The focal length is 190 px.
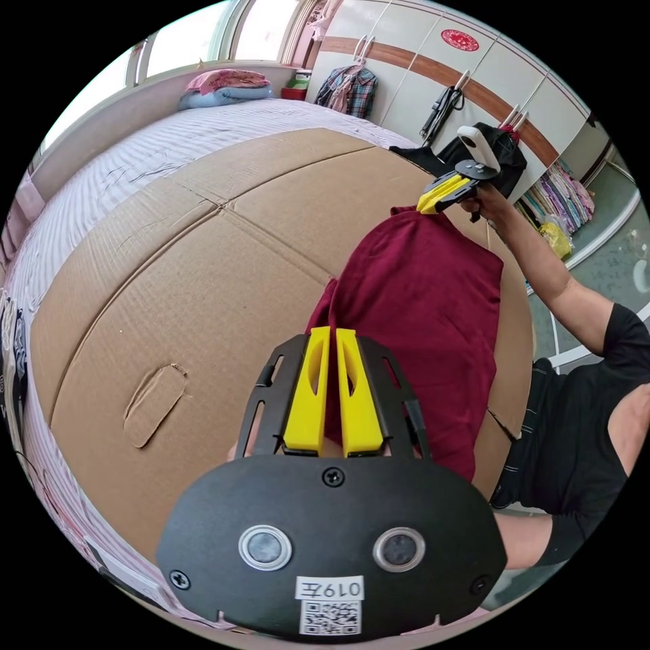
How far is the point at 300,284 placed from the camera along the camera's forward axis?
29.7cm

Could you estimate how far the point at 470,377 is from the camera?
29.5 centimetres

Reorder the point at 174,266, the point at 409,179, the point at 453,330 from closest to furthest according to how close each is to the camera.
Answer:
the point at 174,266 → the point at 453,330 → the point at 409,179

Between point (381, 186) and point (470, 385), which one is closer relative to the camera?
point (470, 385)

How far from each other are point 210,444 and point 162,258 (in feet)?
1.04

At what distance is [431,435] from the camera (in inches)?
9.08

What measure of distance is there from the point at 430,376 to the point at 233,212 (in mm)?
483

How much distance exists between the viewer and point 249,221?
322 millimetres

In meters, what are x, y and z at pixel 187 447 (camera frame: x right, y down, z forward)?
(-0.182, 0.153, 0.177)

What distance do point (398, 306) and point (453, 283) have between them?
18.9 cm

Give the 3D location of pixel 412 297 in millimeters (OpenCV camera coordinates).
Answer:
(155, -57, 327)

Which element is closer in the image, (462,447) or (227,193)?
(462,447)

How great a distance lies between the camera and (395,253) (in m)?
0.36

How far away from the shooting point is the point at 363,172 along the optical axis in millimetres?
498

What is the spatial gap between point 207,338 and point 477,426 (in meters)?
0.48

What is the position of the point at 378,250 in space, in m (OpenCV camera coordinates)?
(0.099, -0.154, 0.351)

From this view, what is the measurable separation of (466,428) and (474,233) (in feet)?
2.16

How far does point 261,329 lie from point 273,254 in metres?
0.14

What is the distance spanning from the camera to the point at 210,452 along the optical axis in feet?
0.60

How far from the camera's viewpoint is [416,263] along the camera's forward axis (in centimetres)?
36.6

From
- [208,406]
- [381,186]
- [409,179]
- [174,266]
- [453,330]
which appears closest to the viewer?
[208,406]

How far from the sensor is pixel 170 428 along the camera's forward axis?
179 mm
